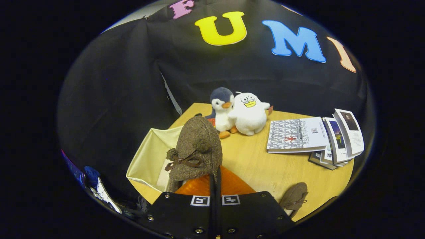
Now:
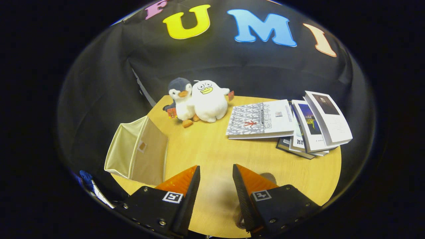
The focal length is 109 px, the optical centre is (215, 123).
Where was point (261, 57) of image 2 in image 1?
[295, 73]
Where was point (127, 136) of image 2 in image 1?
[157, 143]
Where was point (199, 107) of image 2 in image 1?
[242, 120]
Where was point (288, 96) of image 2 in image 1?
[318, 112]
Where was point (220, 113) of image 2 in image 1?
[260, 126]
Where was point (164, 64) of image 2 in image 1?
[197, 71]
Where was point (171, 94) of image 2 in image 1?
[214, 104]
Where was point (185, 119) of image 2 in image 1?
[223, 131]
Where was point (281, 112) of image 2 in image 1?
[316, 128]
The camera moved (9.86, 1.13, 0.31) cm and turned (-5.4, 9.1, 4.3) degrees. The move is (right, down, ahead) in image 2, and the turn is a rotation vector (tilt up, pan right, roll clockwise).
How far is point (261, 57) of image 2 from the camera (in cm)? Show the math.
Match in image 1: (295, 73)
Lens distortion: too large to triangulate
Depth ≈ 44.3 cm
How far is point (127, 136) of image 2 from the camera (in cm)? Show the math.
Match in image 1: (157, 143)
Lens distortion: too large to triangulate
Depth ≈ 38.0 cm
